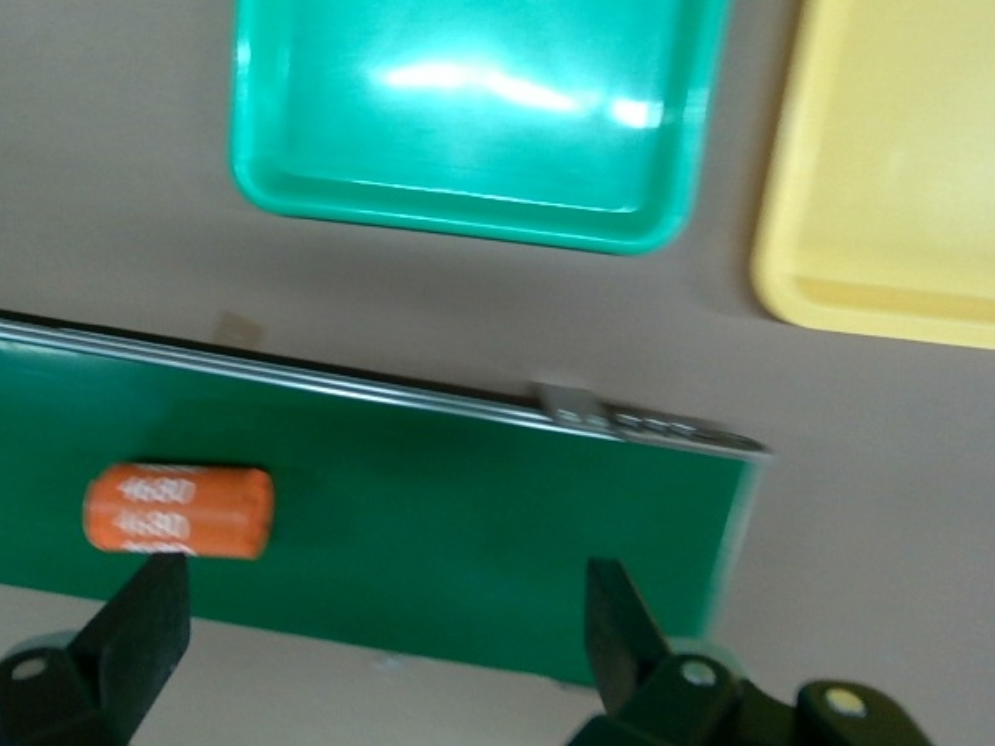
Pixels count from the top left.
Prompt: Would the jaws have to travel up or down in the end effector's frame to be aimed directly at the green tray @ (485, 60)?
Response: up

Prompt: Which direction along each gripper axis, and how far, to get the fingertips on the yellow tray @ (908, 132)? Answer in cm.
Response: 27.2 cm to the right, 14.2 cm up and 22.2 cm forward

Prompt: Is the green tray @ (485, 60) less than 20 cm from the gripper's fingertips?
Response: no

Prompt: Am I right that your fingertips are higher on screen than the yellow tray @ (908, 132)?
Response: no

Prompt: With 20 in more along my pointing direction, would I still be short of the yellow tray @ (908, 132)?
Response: no

